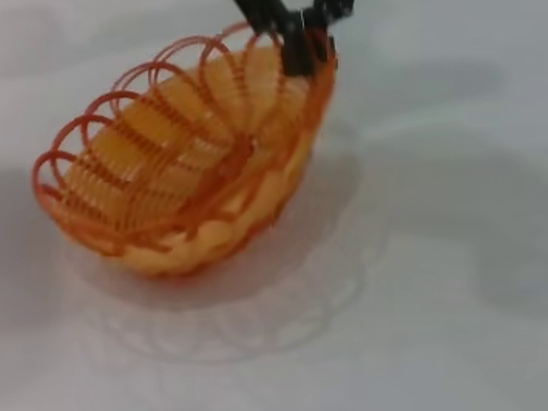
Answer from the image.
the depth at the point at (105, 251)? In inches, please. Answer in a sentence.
The camera sees the point at (105, 251) at a depth of 15.0 in.
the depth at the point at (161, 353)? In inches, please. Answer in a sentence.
The camera sees the point at (161, 353) at a depth of 14.2 in.
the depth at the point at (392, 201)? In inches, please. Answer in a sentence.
The camera sees the point at (392, 201) at a depth of 17.8 in.
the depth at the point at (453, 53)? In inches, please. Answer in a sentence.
The camera sees the point at (453, 53) at a depth of 23.8 in.
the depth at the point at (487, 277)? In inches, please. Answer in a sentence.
The camera sees the point at (487, 277) at a depth of 15.7 in.
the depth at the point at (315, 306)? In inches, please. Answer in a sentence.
The camera sees the point at (315, 306) at a depth of 15.1 in.
